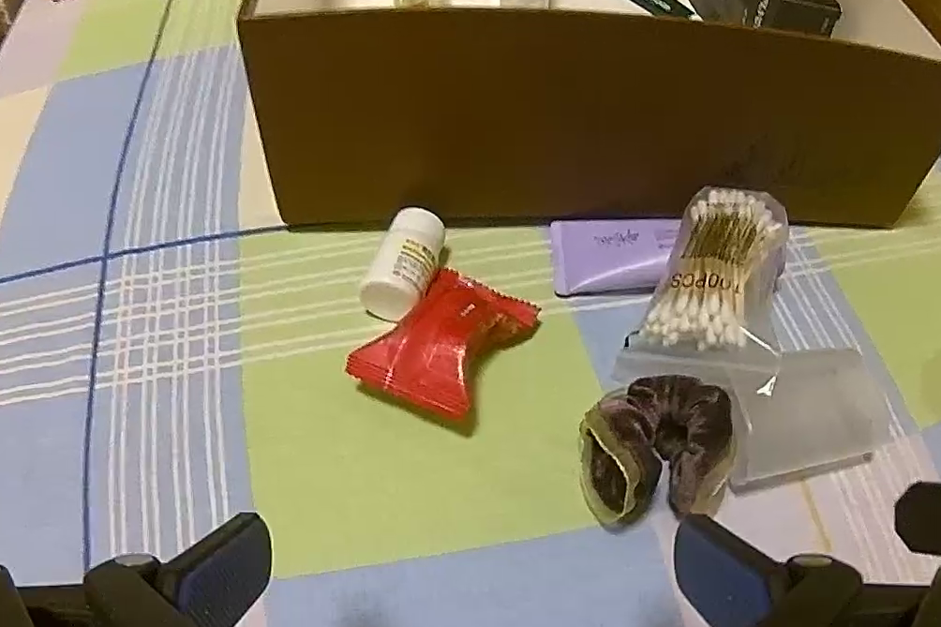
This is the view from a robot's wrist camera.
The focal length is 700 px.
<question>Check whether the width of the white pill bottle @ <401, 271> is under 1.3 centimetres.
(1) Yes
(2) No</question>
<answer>2</answer>
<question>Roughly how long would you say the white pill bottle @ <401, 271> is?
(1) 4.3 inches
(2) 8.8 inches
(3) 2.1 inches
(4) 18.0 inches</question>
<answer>3</answer>
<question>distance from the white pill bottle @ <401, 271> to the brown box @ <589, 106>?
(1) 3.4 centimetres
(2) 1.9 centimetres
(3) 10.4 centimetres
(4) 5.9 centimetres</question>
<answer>3</answer>
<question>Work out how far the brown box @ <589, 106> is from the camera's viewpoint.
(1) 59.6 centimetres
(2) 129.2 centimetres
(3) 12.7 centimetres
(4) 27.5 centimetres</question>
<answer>4</answer>
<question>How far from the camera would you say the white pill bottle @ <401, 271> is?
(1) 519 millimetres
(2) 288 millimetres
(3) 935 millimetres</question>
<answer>2</answer>
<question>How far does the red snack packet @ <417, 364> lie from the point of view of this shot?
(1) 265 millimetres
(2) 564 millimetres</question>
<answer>1</answer>
